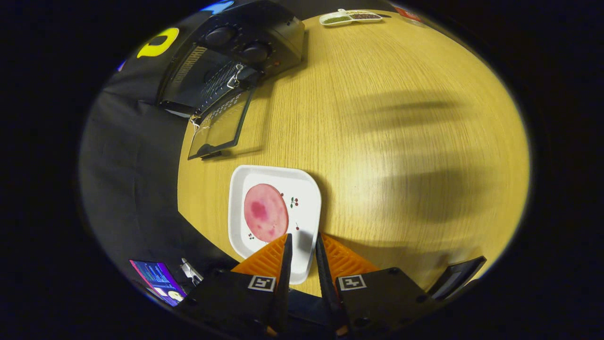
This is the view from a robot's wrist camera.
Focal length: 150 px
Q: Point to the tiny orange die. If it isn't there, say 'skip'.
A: skip
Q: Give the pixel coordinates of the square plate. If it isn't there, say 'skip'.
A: [309, 198]
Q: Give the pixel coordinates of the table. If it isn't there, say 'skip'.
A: [387, 141]
